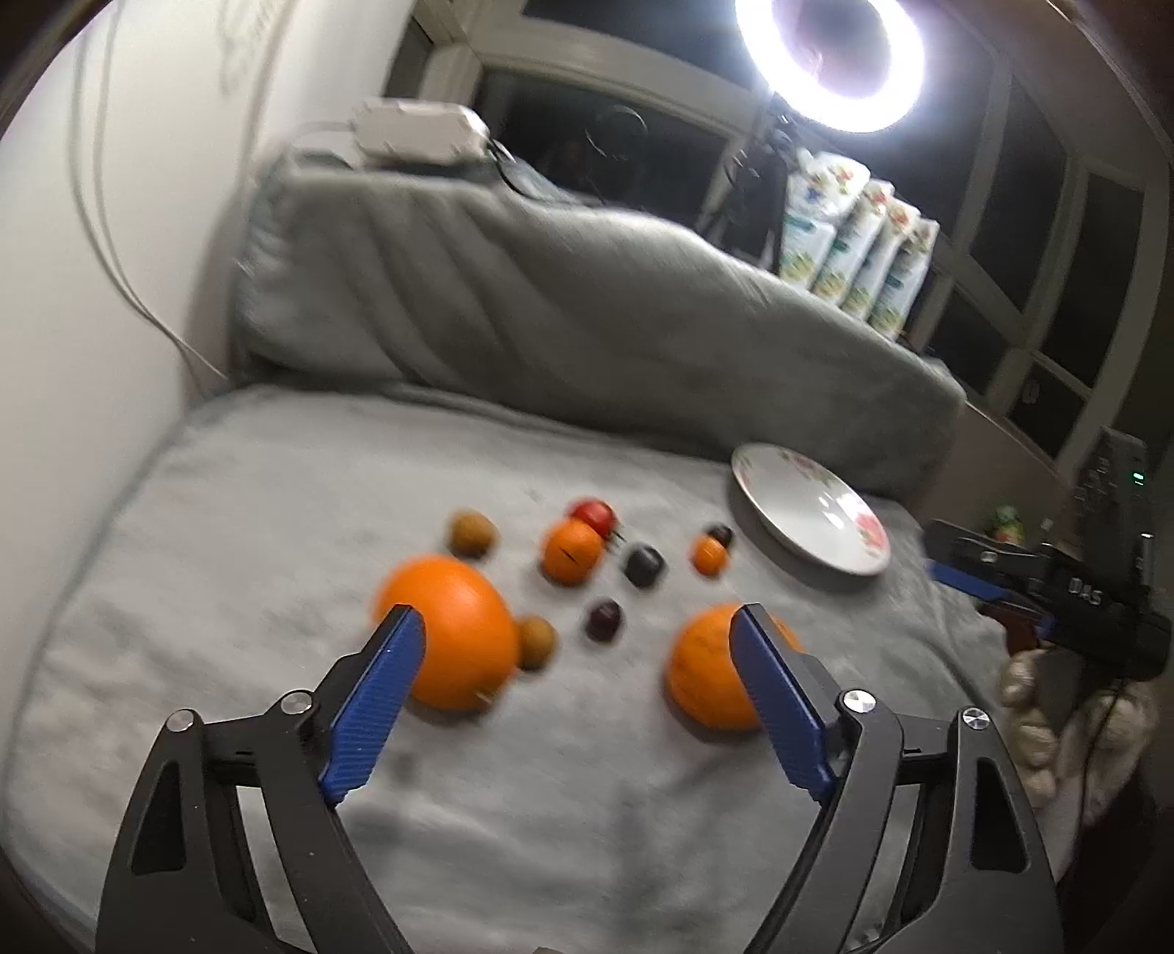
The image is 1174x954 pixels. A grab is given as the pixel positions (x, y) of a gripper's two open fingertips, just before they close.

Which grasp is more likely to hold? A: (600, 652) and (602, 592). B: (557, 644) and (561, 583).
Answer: A

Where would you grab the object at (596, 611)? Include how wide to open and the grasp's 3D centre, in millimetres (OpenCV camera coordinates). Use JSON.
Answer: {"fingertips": [[599, 597], [605, 646]], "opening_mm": 34, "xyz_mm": [13, 76, 249]}

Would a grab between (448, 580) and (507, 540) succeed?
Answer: No

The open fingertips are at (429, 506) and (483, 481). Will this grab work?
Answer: No

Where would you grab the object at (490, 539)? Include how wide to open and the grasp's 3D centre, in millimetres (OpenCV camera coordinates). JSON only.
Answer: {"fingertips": [[442, 558], [498, 522]], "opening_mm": 50, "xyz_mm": [-65, 31, 269]}

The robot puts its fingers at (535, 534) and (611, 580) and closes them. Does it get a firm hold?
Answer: Yes

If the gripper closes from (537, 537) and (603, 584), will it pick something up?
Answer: Yes

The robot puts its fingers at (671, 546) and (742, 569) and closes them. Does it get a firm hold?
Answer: Yes

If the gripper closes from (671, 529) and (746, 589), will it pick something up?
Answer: Yes

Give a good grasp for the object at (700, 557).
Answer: [[679, 548], [735, 568]]

